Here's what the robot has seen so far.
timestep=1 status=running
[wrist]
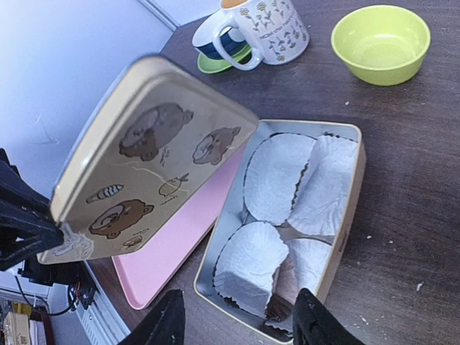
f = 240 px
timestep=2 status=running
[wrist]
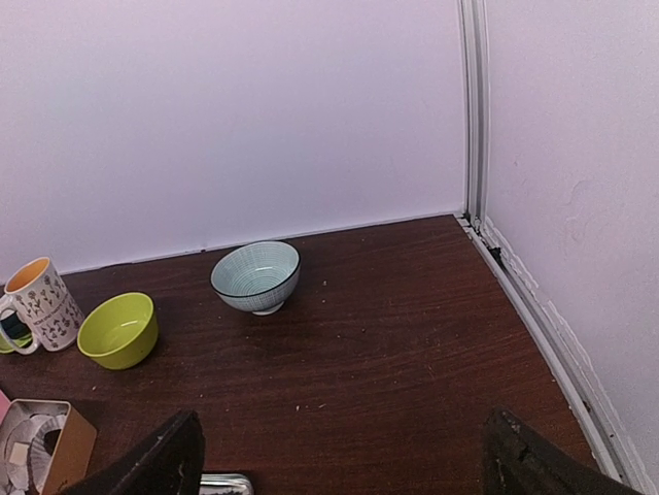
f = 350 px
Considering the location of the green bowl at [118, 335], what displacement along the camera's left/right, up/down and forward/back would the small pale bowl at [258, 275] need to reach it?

192 millimeters left; 82 millimeters down; 51 millimeters back

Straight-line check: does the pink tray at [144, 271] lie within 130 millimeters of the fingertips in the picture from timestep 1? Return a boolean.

false

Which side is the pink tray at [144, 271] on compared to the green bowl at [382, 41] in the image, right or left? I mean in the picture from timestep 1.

left

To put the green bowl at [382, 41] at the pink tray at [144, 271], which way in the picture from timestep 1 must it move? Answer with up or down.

down

